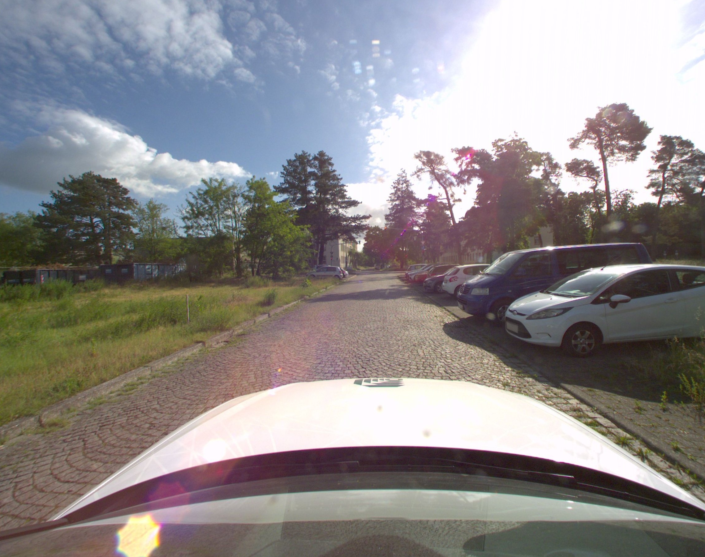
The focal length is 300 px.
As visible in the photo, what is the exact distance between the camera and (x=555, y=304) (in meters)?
5.00

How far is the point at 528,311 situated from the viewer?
528cm

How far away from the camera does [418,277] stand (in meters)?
21.4

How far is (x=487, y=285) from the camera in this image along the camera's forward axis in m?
7.27

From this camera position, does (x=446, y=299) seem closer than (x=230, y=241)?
Yes

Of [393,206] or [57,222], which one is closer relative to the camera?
[57,222]

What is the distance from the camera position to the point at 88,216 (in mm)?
56073

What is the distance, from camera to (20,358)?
5346 mm

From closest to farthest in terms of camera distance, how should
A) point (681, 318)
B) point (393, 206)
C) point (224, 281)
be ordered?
1. point (681, 318)
2. point (224, 281)
3. point (393, 206)

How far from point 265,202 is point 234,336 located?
24679mm

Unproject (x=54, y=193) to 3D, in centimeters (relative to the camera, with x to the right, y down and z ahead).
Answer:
(-4660, -1329, 5027)

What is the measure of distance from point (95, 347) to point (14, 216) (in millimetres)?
78929

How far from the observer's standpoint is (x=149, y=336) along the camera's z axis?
671 cm

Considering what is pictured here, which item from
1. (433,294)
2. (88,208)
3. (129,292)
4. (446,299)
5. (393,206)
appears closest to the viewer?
(446,299)

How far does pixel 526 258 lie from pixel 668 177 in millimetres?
61719

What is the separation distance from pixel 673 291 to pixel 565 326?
1.98 metres

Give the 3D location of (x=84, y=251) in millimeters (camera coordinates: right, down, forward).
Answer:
(-46071, -4755, 55443)

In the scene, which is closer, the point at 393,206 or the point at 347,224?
the point at 347,224

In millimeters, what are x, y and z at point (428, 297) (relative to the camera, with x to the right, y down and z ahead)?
(3723, 873, 14350)

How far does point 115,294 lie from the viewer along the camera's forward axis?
57.7 feet

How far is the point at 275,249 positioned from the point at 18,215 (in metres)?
63.0

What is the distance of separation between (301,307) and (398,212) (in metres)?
64.4

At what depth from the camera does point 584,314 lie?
188 inches
